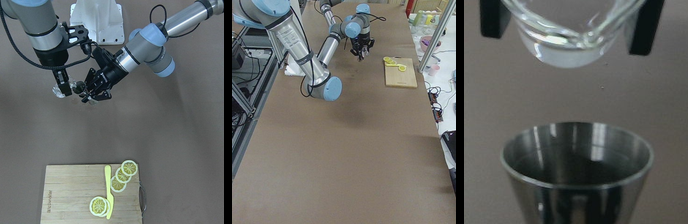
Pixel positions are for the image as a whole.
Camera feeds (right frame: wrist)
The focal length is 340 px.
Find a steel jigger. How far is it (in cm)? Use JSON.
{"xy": [578, 173], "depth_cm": 11.8}
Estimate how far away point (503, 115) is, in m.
0.436
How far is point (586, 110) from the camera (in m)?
0.430
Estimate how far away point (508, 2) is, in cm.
13.8
